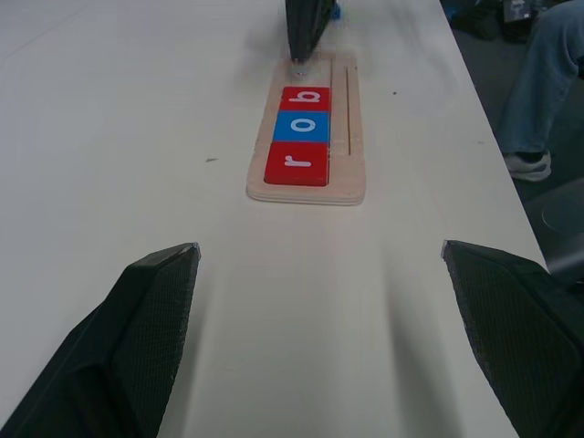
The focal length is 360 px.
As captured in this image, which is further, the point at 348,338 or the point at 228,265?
the point at 228,265

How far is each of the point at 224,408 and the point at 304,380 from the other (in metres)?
0.029

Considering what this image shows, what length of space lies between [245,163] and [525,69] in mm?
1024

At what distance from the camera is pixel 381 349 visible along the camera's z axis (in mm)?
133

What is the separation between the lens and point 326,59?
0.934ft

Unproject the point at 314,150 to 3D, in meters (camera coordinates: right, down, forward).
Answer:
(0.012, -0.038, 0.195)

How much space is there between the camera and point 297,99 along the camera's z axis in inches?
9.01

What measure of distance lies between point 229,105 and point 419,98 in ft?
0.431

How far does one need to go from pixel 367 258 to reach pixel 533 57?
3.391 ft

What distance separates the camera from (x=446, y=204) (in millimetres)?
182

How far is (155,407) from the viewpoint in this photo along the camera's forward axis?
0.073 meters

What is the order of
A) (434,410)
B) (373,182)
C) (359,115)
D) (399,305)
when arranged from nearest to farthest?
(434,410) < (399,305) < (373,182) < (359,115)

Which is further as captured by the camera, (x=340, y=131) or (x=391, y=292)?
(x=340, y=131)

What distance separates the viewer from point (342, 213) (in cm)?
17.9

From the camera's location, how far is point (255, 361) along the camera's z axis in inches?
5.16

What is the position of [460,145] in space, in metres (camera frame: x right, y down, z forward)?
(0.100, -0.045, 0.214)

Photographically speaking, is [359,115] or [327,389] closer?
[327,389]

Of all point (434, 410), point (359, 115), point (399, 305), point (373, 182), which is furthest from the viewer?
point (359, 115)

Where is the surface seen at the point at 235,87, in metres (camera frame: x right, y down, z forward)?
(-0.041, -0.098, 0.262)

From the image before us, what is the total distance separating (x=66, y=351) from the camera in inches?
2.39

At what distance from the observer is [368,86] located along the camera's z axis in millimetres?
260

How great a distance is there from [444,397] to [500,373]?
0.175 feet

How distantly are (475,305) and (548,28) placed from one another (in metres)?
1.083
